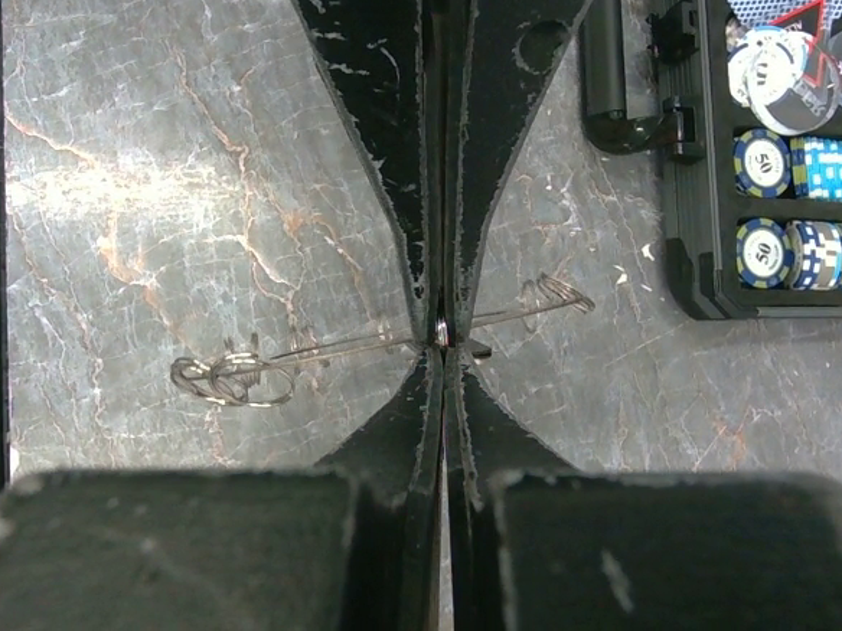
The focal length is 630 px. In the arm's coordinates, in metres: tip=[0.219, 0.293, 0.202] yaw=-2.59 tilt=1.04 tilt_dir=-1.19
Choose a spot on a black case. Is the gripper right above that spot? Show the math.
Black case: pixel (702, 120)
Going straight down, the gripper lands at: (346, 360)
Offset right in the image ≈ 0.186 m
Offset up in the image ≈ 0.132 m
Image right, in the arm's axes = (cos(yaw), sin(yaw)) = (cos(-2.59), sin(-2.59)) = (-0.852, -0.524)
Image up, in the arm's axes = (-sin(yaw), cos(yaw)) = (0.524, -0.852)
Move = offset right · image right + offset up · image up = 0.186 · (-0.852, -0.524) + 0.132 · (0.524, -0.852) = (-0.089, -0.210) m
Goal = tip + move = (0.219, 0.293) + (-0.089, -0.210) = (0.130, 0.083) m
Distance to move = √((-0.089)² + (-0.210)²) = 0.228 m
Lined up (within 0.02 m)? 0.228 ≥ 0.02, so no
